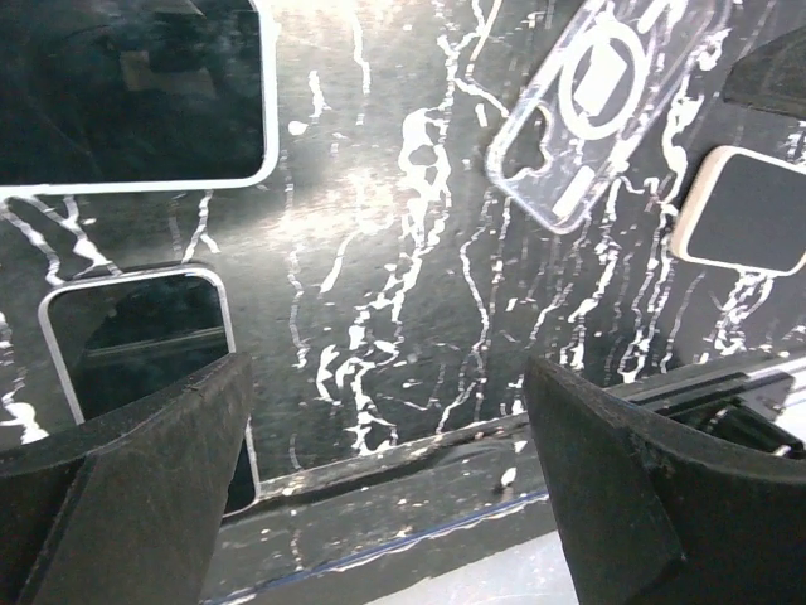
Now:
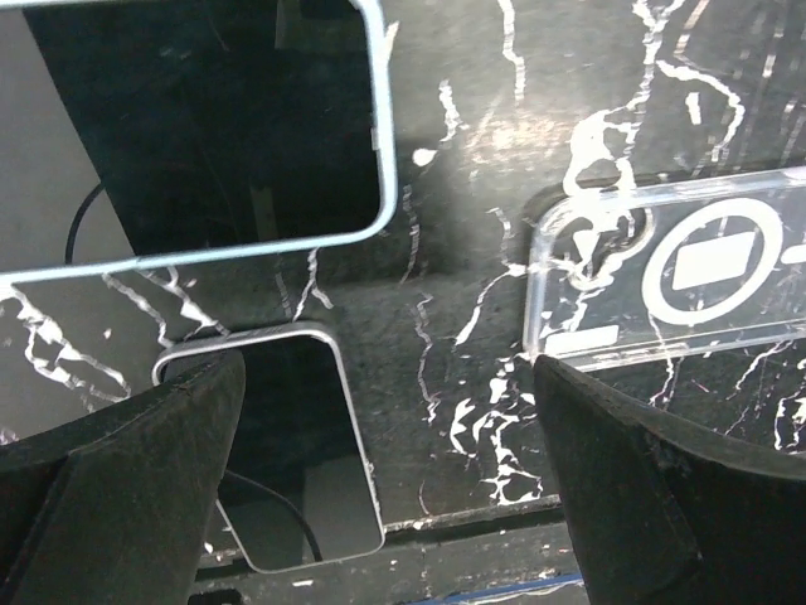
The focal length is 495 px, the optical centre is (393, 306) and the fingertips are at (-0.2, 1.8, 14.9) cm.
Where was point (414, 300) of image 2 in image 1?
[288, 249]
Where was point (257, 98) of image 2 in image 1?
[171, 58]
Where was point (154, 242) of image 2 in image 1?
[61, 172]
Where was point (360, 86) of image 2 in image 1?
[254, 61]
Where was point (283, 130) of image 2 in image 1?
[190, 87]
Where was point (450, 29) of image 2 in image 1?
[316, 35]
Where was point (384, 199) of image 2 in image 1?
[268, 152]
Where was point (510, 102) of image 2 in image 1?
[360, 94]
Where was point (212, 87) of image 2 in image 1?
[134, 43]
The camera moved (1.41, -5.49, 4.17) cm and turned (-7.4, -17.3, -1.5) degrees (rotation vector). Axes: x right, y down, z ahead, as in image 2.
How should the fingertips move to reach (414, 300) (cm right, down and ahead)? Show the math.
Same point in image 1: (288, 249)
Lens distortion: small
Corrected for the turn = (288, 249) rotated by (7.4, 17.3, 1.5) degrees = (441, 183)
Parallax in y = 183 - 300 = -117 px
Pixels from centre = 183 - 306 = -123 px
Depth = (focal length * move down - pixels from centre * move ahead) / parallax = (495 * (-5.49) - (-123) * 4.17) / (-117) = (-2717.55 - (-512.91)) / (-117) = -2204.64 / (-117) = 18.8 cm
Right of the camera = (x - centre x) * depth / focal length = (414 - 393) * 18.8 / 495 = 0.8 cm
Down from the camera = (y - centre y) * depth / focal length = (300 - 306) * 18.8 / 495 = -0.2 cm
Offset = (right, down, depth) - fingertips = (0.8, -0.2, 18.8) - (-0.2, 1.8, 14.9) = (1.0, -2.0, 3.9) cm
Is that point where the fingertips would close? no
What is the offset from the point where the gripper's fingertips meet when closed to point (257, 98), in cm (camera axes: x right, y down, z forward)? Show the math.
Same point in image 1: (171, 58)
Lens distortion: small
Corrected for the turn = (171, 58) rotated by (7.4, 17.3, 1.5) degrees = (331, -7)
Parallax in y = -7 - 98 = -105 px
Pixels from centre = -7 - 306 = -313 px
Depth = (focal length * move down - pixels from centre * move ahead) / parallax = (495 * (-5.49) - (-313) * 4.17) / (-105) = (-2717.55 - (-1305.21)) / (-105) = -1412.34 / (-105) = 13.5 cm
Right of the camera = (x - centre x) * depth / focal length = (257 - 393) * 13.5 / 495 = -3.7 cm
Down from the camera = (y - centre y) * depth / focal length = (98 - 306) * 13.5 / 495 = -5.7 cm
Offset = (right, down, depth) - fingertips = (-3.7, -5.7, 13.5) - (-0.2, 1.8, 14.9) = (-3.5, -7.5, -1.4) cm
Is that point where the fingertips would close? no
